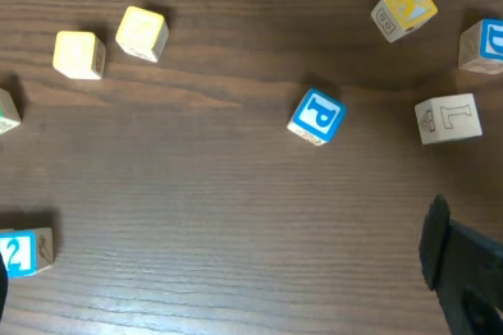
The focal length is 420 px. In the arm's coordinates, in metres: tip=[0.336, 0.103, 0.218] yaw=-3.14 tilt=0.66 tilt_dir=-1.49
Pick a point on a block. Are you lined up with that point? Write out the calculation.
Block: pixel (446, 113)
Spot straight below the gripper: (223, 230)
Gap right in the image: about 0.158 m
Gap up in the image: about 0.083 m
Image right, in the arm's axes = (cos(yaw), sin(yaw)) = (cos(-3.14), sin(-3.14)) = (-1.000, -0.002)
Image up, in the arm's axes = (-sin(yaw), cos(yaw)) = (0.002, -1.000)
Move = gap right * image right + gap up * image up = 0.158 * (-1.000, -0.002) + 0.083 * (0.002, -1.000) = (-0.158, -0.083) m
Goal = tip + move = (0.336, 0.103) + (-0.158, -0.083) = (0.178, 0.020) m
Length of the move = sqrt((-0.158)^2 + (-0.083)^2) = 0.178 m
Lined up (within 0.02 m)? 0.178 >= 0.02, so no
